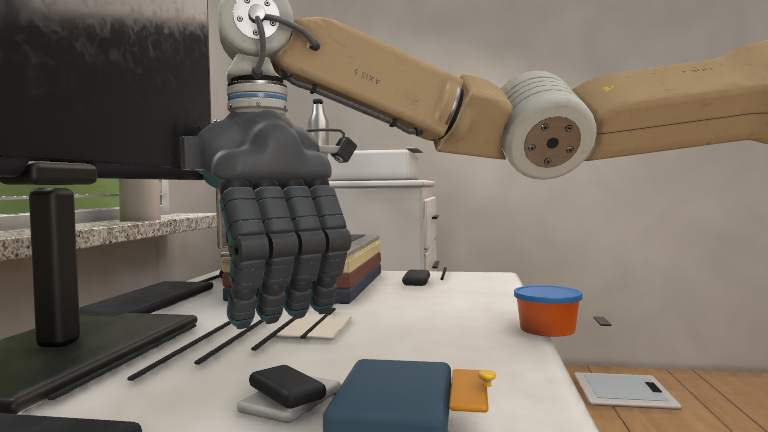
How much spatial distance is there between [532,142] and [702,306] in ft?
8.885

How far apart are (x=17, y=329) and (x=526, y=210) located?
2288 millimetres

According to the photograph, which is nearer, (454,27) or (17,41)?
(17,41)

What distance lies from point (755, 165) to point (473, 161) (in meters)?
1.395

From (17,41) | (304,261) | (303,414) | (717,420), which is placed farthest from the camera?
(717,420)

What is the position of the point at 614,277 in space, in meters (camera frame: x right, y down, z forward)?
(1.215, 0.324, 2.833)

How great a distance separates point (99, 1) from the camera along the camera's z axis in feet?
2.641

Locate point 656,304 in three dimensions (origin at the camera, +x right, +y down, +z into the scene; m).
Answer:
(1.423, 0.462, 2.807)

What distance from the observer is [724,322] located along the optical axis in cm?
275.9

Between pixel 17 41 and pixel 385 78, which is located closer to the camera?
pixel 385 78

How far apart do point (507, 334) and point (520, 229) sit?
2135 mm

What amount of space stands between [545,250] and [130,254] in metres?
2.013

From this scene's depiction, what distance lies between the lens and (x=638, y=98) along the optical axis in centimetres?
56.0

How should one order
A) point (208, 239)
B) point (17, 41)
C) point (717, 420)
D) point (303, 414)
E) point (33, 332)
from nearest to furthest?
point (303, 414)
point (17, 41)
point (33, 332)
point (717, 420)
point (208, 239)

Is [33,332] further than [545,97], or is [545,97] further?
[33,332]

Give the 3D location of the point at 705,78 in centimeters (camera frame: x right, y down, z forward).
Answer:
(34.5, -14.8, 57.7)

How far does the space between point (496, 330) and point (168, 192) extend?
1.673 meters

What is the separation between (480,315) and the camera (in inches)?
37.76

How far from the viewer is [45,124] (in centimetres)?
70.2

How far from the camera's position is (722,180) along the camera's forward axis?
8.935ft

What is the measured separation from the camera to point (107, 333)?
0.802 metres

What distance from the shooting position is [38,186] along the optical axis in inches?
66.62

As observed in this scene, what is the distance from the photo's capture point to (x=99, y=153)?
80.4 centimetres
